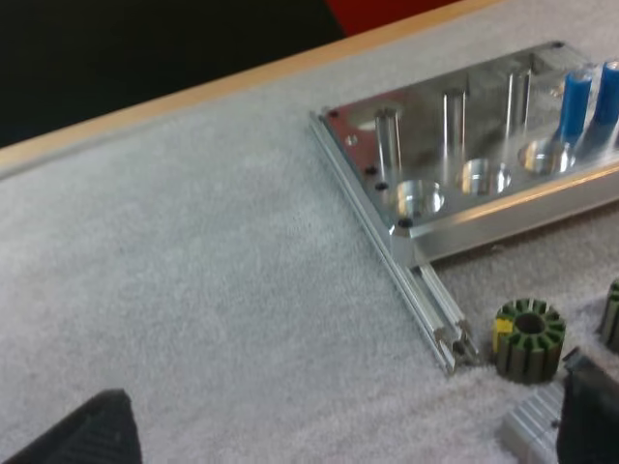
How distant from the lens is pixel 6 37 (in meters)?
0.881

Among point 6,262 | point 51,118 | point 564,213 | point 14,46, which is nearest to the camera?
point 564,213

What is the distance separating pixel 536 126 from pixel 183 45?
0.696m

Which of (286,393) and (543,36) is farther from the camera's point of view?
(543,36)

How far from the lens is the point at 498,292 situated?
41.6 cm

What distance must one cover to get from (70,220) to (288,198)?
0.681 ft

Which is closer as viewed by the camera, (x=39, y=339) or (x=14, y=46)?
(x=39, y=339)

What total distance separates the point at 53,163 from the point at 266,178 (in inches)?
9.68

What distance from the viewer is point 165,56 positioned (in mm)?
982

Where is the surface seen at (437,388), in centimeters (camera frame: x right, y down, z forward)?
(7.2, 9.1, 36.8)

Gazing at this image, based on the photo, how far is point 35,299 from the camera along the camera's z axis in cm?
48.2

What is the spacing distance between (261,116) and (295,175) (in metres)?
0.119

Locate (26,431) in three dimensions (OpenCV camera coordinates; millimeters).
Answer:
(-194, 125, 391)

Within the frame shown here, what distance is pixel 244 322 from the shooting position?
0.431 metres

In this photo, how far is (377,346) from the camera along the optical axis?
1.304 feet

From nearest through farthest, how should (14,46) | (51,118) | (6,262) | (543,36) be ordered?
(6,262), (543,36), (14,46), (51,118)

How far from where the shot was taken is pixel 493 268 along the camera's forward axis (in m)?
0.433

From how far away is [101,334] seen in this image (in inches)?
17.45

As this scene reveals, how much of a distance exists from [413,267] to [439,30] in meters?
0.414

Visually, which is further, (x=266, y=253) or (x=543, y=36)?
(x=543, y=36)

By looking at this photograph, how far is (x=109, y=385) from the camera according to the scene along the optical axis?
1.340ft

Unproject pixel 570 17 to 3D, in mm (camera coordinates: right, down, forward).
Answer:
(288, -261, 689)

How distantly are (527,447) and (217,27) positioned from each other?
0.863 metres
